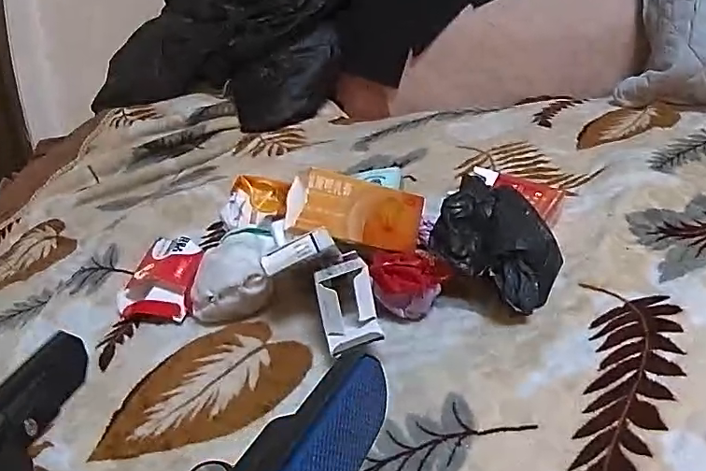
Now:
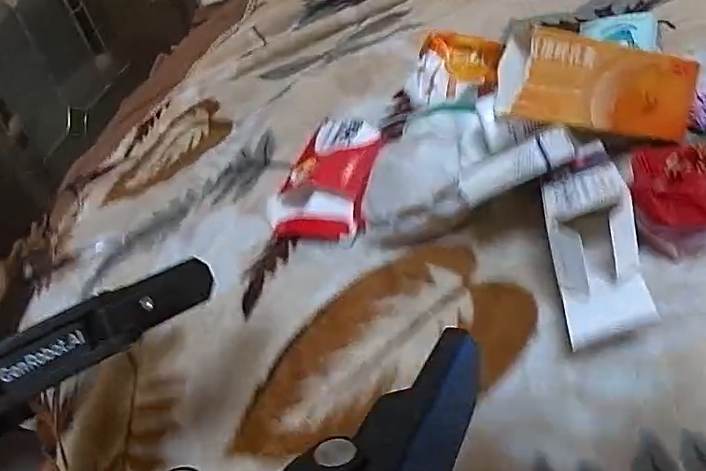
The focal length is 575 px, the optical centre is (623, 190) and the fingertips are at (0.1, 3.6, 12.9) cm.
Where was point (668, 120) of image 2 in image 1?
[401, 237]
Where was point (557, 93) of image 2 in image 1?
[325, 214]
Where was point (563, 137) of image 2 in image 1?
[328, 236]
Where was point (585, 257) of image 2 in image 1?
[341, 312]
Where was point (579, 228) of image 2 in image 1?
[336, 290]
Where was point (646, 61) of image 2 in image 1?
[387, 195]
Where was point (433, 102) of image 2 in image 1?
[241, 226]
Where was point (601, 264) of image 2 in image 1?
[350, 311]
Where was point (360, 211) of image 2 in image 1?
[189, 297]
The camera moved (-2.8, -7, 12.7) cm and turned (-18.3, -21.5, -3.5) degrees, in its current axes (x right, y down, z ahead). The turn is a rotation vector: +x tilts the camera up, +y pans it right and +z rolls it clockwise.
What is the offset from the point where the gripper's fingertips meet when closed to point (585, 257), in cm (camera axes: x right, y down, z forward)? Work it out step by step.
Match in image 1: (341, 312)
Lens distortion: too large to triangulate
Depth ≈ 22.4 cm
Right of the camera = (x - centre x) × depth / focal length = (585 - 623) × 22.4 / 575 = -1.5 cm
Down from the camera = (y - centre y) × depth / focal length = (257 - 190) × 22.4 / 575 = 2.6 cm
From the fingertips = (right, down, depth) - fingertips = (-1.5, 2.6, 22.4) - (0.1, 3.6, 12.9) = (-1.6, -1.0, 9.5) cm
Between the fingers? no
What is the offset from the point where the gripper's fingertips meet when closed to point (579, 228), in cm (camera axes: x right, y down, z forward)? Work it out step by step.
Match in image 1: (336, 290)
Lens distortion: too large to triangulate
Depth ≈ 22.7 cm
Right of the camera = (x - centre x) × depth / focal length = (579 - 623) × 22.7 / 575 = -1.7 cm
Down from the camera = (y - centre y) × depth / focal length = (228 - 190) × 22.7 / 575 = 1.5 cm
From the fingertips = (right, down, depth) - fingertips = (-1.7, 1.5, 22.7) - (0.1, 3.6, 12.9) = (-1.8, -2.1, 9.8) cm
Between the fingers? no
